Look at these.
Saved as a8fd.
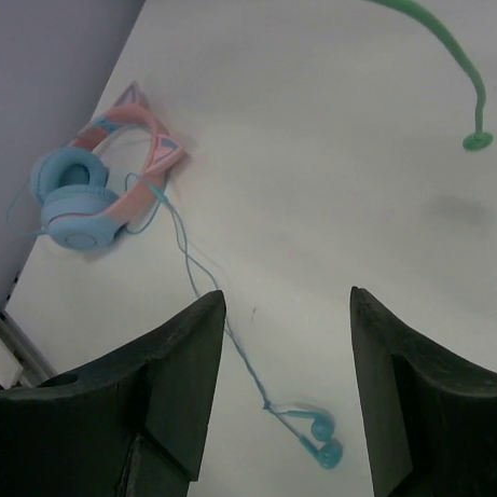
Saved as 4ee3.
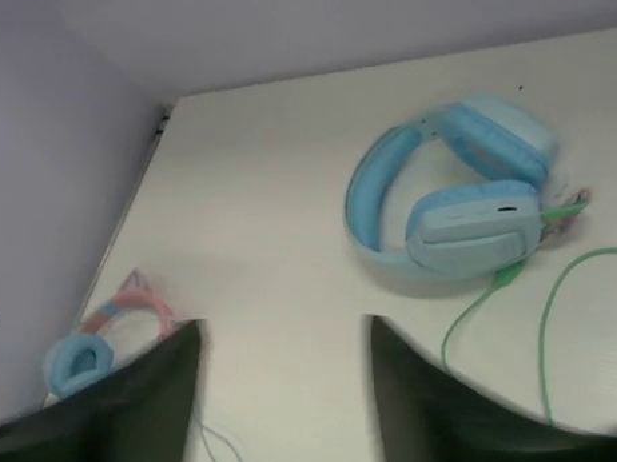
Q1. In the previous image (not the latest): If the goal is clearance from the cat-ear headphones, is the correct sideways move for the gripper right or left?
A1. Right.

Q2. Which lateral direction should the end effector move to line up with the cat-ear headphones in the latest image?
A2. Right.

